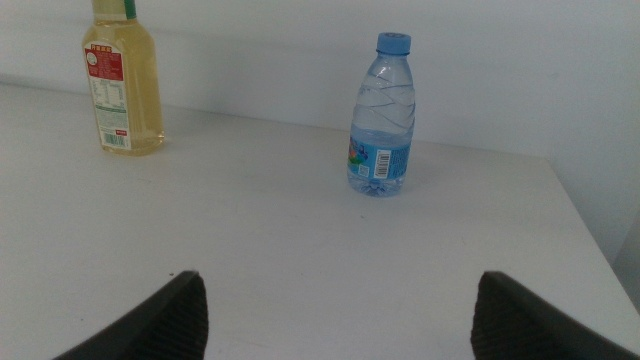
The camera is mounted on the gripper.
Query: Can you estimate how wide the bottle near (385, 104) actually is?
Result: approx. 6 centimeters
